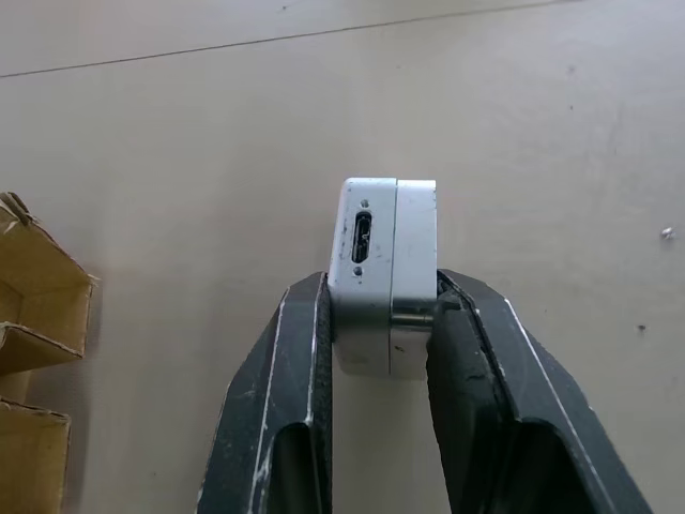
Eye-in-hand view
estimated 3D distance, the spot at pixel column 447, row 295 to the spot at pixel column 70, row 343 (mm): 106
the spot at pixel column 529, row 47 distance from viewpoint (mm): 176
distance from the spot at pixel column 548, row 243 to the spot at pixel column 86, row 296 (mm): 140
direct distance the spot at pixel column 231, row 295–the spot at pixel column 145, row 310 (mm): 27
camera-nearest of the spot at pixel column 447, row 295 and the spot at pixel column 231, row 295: spot at pixel column 447, row 295
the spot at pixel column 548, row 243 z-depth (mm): 126
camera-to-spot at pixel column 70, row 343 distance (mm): 119
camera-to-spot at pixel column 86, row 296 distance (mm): 127
